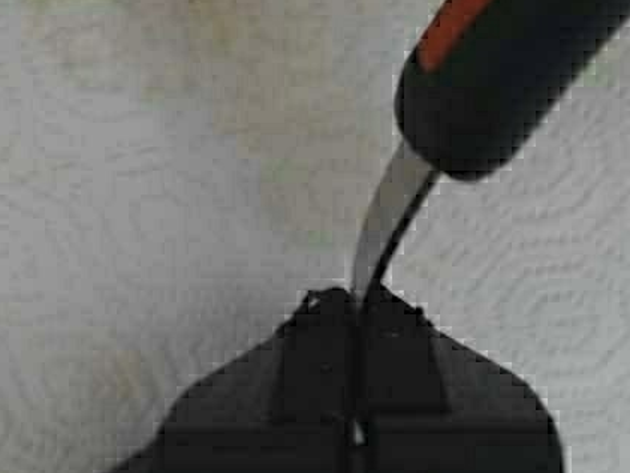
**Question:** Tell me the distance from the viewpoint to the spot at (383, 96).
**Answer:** In this image, the depth of the spot at (383, 96) is roughly 212 mm.

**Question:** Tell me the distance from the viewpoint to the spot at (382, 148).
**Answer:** In this image, the depth of the spot at (382, 148) is roughly 219 mm.

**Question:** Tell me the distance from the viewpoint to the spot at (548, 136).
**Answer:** In this image, the depth of the spot at (548, 136) is roughly 209 mm.

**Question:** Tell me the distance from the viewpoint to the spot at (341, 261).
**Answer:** In this image, the depth of the spot at (341, 261) is roughly 236 mm.

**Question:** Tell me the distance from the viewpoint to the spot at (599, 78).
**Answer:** In this image, the depth of the spot at (599, 78) is roughly 201 mm.

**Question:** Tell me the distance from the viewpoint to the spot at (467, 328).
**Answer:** In this image, the depth of the spot at (467, 328) is roughly 237 mm.

